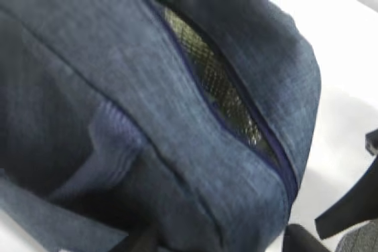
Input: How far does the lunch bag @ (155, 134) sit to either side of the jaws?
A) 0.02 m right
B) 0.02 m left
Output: B)
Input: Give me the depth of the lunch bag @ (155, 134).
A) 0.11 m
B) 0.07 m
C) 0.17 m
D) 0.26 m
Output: A)
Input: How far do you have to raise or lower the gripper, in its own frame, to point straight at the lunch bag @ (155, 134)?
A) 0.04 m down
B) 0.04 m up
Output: B)
